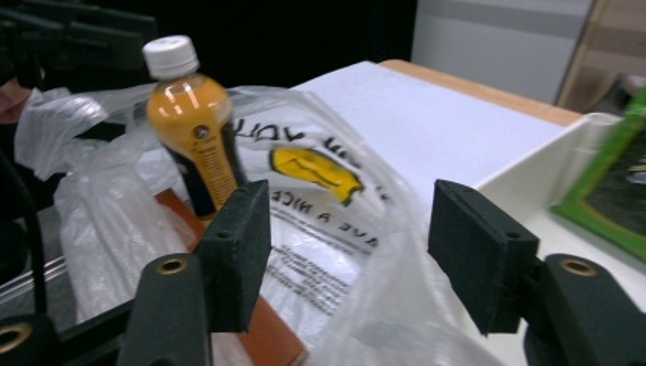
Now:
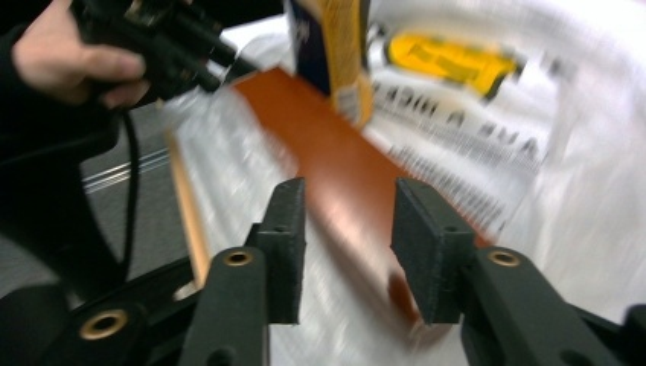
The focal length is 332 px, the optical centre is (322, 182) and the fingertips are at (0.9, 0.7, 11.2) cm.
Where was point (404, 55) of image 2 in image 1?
[284, 165]
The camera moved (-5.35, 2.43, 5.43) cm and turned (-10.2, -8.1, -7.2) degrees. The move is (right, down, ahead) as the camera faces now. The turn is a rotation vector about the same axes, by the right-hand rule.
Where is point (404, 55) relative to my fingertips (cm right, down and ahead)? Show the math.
Same point in image 1: (284, 165)
Lens distortion: small
Corrected for the turn = (284, 165) rotated by (10.2, 8.1, 7.2) degrees = (337, 103)
Parallax in x = 337 − 404 = -67 px
Pixels from centre = 337 − 322 = 15 px
Depth = (focal length × move right − pixels from centre × move ahead) ÷ parallax = (332 × (-5.35) − 15 × 5.43) ÷ (-67) = (-1776.2 − 81.45) ÷ (-67) = -1857.65 ÷ (-67) = 27.7 cm
Right of the camera = (x − centre x) × depth ÷ focal length = (404 − 322) × 27.7 ÷ 332 = 6.8 cm
Down from the camera = (y − centre y) × depth ÷ focal length = (55 − 182) × 27.7 ÷ 332 = -10.6 cm
From the fingertips = (right, down, depth) − fingertips = (6.8, -10.6, 27.7) − (0.9, 0.7, 11.2) = (5.9, -11.3, 16.5) cm
Would closing now pinch that exact spot? no
